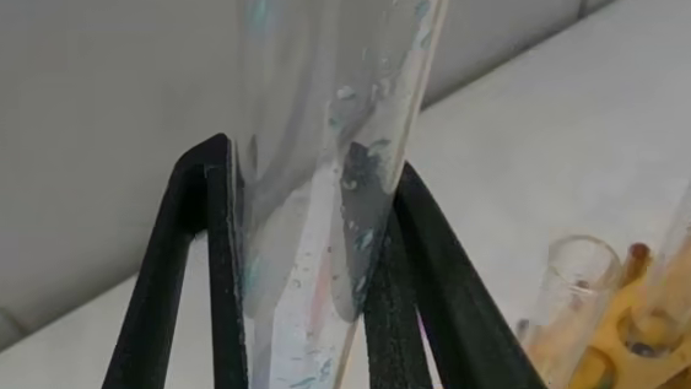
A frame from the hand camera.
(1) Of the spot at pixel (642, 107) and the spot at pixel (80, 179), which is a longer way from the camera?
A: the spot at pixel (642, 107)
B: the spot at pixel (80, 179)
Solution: A: the spot at pixel (642, 107)
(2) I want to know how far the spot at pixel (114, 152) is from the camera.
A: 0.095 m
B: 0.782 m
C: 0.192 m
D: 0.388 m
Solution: D: 0.388 m
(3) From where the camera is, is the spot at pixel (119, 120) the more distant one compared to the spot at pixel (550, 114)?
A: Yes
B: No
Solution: B: No
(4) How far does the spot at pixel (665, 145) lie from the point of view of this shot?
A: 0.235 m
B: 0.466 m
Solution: B: 0.466 m
